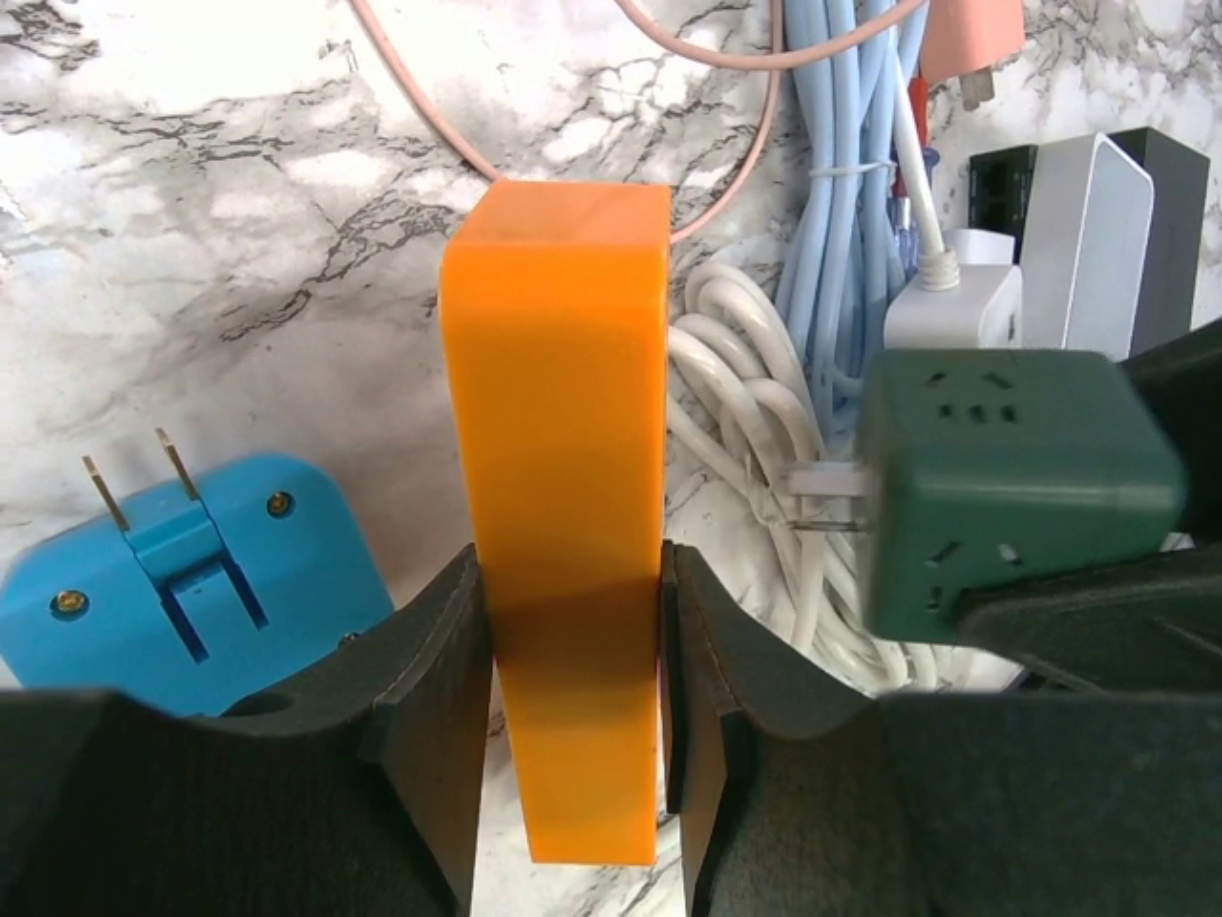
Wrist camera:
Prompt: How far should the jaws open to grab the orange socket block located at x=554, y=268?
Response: about 3 centimetres

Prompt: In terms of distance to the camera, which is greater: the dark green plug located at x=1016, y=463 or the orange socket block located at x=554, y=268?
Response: the dark green plug

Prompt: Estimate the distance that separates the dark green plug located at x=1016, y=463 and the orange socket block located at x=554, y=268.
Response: about 10 centimetres

